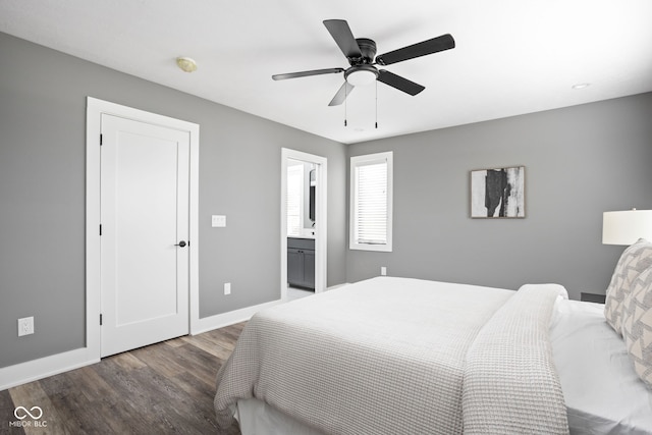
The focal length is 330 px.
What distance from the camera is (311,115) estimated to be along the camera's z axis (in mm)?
3941

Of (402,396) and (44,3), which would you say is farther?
(44,3)

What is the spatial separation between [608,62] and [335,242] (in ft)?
12.2

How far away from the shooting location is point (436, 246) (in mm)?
4461

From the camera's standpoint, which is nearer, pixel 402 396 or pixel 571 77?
pixel 402 396

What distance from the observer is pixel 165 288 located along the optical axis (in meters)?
3.11

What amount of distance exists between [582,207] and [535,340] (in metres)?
3.06

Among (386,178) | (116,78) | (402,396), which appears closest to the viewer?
(402,396)

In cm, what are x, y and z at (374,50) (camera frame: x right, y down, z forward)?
(34, -117, 228)

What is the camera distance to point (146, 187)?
2.96m

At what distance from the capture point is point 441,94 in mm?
3256

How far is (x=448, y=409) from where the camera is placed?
1.10 meters

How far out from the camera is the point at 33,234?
237cm

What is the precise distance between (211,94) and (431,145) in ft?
9.50

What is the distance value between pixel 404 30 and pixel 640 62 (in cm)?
202

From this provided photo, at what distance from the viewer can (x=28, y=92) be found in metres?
2.35

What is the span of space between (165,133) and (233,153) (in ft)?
2.52

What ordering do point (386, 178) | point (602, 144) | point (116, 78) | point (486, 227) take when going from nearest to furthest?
point (116, 78) → point (602, 144) → point (486, 227) → point (386, 178)

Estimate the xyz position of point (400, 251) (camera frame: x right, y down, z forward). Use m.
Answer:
(1.10, 0.49, 4.78)

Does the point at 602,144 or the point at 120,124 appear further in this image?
the point at 602,144

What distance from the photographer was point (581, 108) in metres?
3.50

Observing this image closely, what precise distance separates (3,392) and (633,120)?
5734 mm

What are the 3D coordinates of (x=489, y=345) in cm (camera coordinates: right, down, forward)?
(61, 48, 121)
